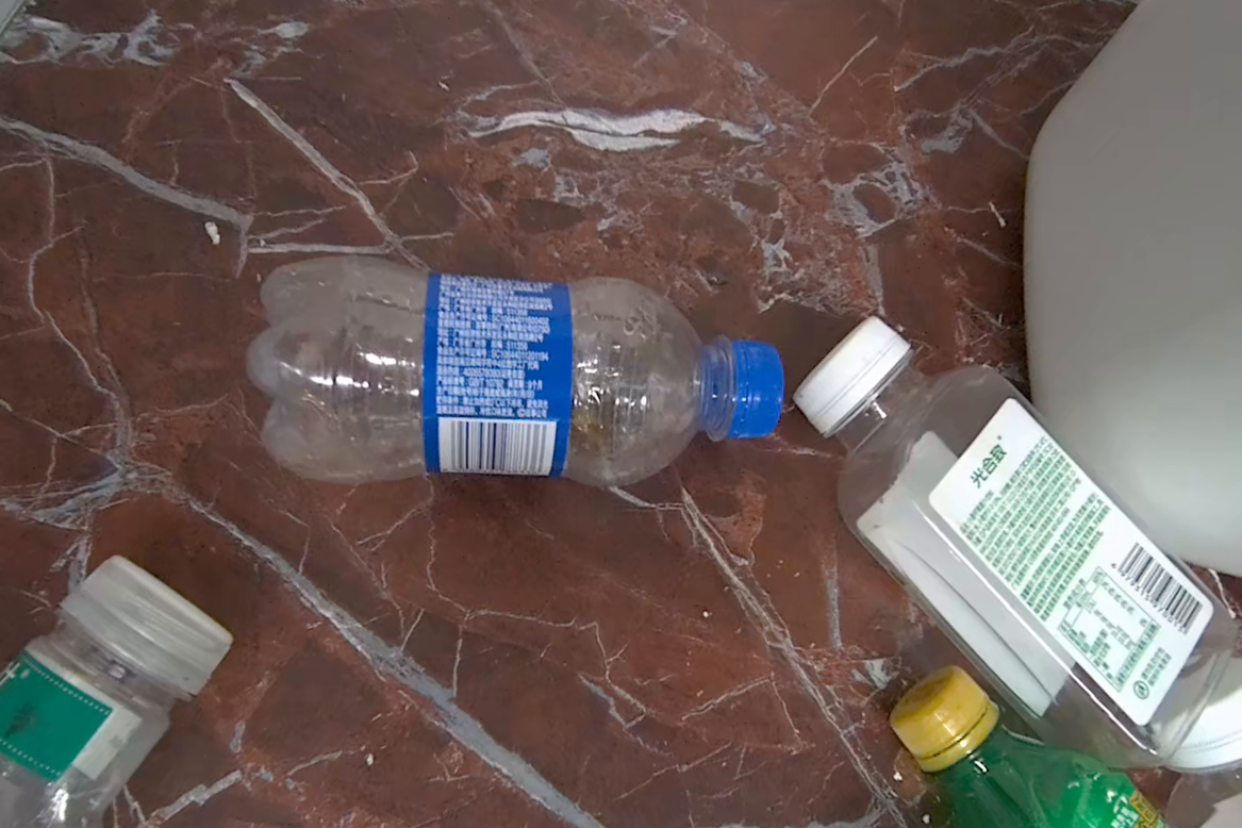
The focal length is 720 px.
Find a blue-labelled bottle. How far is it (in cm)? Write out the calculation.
Pixel: (416, 371)
Endpoints: (248, 368), (782, 375)
Size in pixels = sqrt((782 - 248)^2 + (375 - 368)^2) = 534 px
True size: about 15.6 cm
Distance from the camera = focal length * true size / size in pixels = 720 * 15.6 / 534 = 21.0 cm
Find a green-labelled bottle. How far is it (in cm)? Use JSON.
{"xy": [1041, 801], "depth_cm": 21.8}
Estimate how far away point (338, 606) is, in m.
0.231
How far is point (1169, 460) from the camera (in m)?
0.229
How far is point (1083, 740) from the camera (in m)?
0.234
